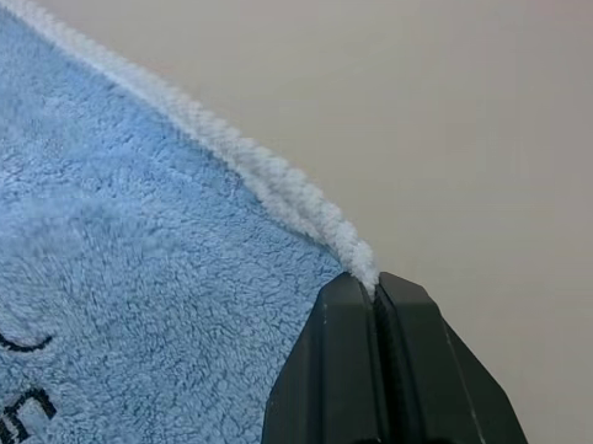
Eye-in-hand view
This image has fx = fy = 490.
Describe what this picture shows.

A dark gripper is pinching the white edge of a fuzzy light blue cloth with some dark stitching, against a plain beige surface.

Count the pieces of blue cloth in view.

One

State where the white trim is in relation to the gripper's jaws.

The end of the white trim is between the tips of the gripper's jaws.

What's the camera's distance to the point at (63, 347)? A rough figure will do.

Estimated at 4 inches.

